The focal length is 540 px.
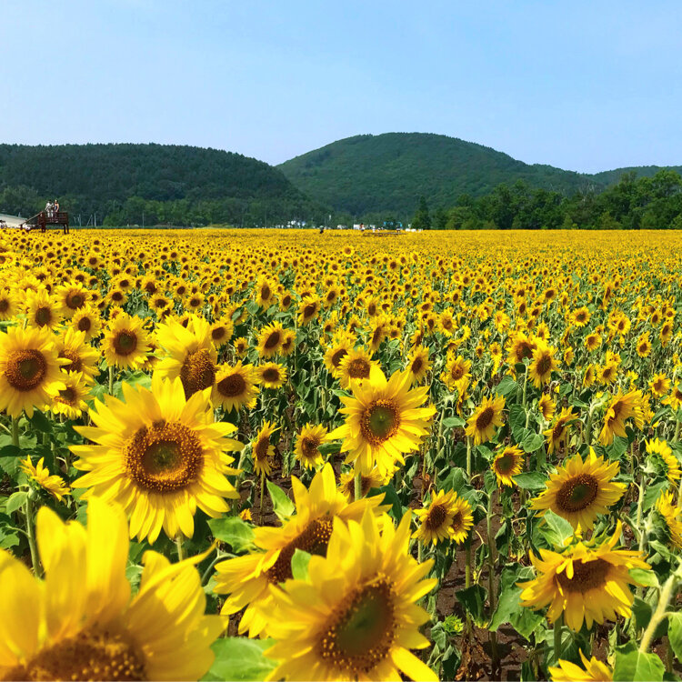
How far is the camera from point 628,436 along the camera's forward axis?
412 centimetres

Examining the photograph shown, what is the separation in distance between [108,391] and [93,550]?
2620mm

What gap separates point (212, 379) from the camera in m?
2.60

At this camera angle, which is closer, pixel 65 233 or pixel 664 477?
pixel 664 477

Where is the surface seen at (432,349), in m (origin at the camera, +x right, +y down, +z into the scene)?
(1.36, 0.13, 8.02)

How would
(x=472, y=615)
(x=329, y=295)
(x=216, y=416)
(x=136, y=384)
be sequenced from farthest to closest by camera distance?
(x=329, y=295)
(x=216, y=416)
(x=472, y=615)
(x=136, y=384)

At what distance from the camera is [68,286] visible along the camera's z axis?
16.8 feet

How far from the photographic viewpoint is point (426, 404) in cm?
607

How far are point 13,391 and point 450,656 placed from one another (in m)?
2.49

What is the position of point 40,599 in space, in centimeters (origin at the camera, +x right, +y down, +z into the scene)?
(-41, 35, 73)

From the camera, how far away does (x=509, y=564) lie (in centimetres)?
278

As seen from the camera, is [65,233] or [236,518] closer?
[236,518]

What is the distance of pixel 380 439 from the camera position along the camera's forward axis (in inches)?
85.4

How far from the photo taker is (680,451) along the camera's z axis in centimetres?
313

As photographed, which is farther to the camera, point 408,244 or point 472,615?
point 408,244

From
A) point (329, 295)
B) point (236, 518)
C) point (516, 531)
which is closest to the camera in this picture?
point (236, 518)

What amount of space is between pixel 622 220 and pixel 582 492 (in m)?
81.2

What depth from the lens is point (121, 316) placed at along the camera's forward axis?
418 centimetres

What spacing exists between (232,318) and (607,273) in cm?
1404

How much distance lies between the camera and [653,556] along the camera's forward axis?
2.39 metres

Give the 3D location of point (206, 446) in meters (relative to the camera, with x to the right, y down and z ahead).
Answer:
(-0.41, 0.32, 1.65)

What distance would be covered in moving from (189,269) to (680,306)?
34.7 ft

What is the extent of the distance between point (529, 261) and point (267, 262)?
996 cm
